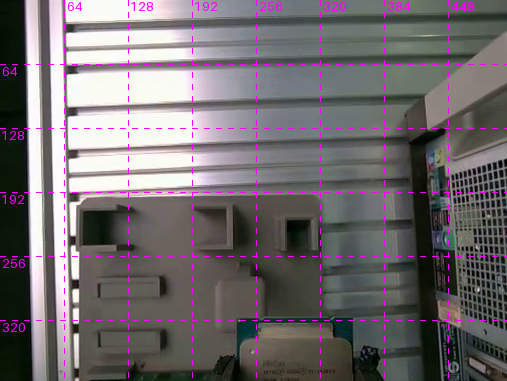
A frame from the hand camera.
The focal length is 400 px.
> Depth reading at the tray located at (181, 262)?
0.359 metres
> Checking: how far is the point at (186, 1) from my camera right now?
0.391 metres
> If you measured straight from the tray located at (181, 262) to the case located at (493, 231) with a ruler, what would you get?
0.250 metres
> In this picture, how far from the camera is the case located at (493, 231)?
0.258 metres
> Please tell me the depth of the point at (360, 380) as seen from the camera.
0.134 metres
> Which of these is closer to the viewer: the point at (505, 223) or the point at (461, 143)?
the point at (505, 223)
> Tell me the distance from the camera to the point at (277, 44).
0.386 metres
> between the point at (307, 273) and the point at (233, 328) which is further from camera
the point at (307, 273)
